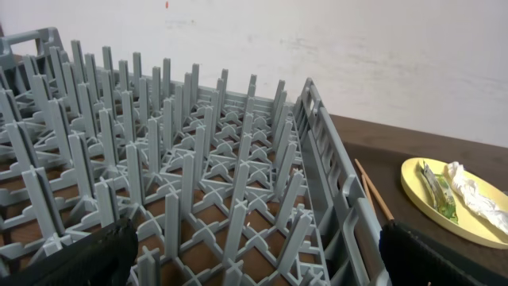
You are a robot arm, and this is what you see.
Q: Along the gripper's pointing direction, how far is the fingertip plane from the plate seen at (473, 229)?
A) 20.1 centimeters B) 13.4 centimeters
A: A
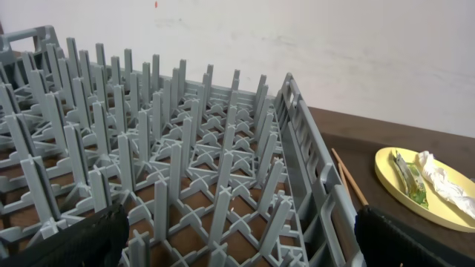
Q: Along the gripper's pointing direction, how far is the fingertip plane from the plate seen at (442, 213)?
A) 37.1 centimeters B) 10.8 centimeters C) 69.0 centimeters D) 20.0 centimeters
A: D
